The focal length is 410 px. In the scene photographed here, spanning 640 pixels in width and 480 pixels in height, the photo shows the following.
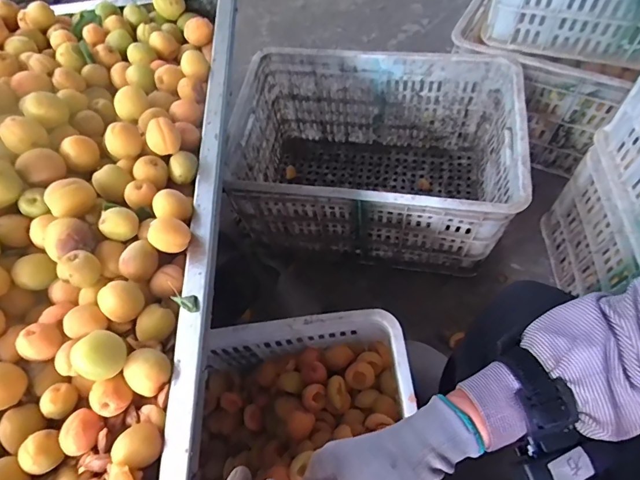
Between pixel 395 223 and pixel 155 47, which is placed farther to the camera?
pixel 395 223

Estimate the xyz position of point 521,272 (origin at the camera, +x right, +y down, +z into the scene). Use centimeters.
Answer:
(42.9, 6.9, 86.7)

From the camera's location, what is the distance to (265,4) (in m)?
1.530

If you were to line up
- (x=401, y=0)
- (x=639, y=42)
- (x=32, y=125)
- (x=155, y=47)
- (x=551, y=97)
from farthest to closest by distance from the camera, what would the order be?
(x=401, y=0) → (x=551, y=97) → (x=639, y=42) → (x=155, y=47) → (x=32, y=125)

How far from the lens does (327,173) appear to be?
1042mm

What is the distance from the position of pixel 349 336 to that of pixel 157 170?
1.182 ft

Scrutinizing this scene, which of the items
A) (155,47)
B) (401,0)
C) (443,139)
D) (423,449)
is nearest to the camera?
(423,449)

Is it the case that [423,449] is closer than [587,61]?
Yes

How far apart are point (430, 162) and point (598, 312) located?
30.89 inches

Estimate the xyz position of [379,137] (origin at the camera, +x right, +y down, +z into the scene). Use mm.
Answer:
(150, -256, 1017)

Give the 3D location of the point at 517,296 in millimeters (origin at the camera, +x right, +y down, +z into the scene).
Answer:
(277, 79, 571)

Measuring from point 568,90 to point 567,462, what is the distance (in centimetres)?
76.4

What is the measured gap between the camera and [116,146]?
46.9cm

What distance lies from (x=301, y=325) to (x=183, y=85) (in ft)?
1.210

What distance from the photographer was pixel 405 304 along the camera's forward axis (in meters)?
0.897

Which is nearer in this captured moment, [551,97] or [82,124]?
[82,124]

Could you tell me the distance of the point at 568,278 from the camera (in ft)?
2.613

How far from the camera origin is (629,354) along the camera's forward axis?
27.5 centimetres

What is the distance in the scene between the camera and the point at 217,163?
49.0 cm

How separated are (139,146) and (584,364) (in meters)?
0.487

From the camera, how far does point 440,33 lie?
115.7 centimetres

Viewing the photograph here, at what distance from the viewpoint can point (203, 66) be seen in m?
0.571

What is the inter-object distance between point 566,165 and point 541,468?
0.835 meters
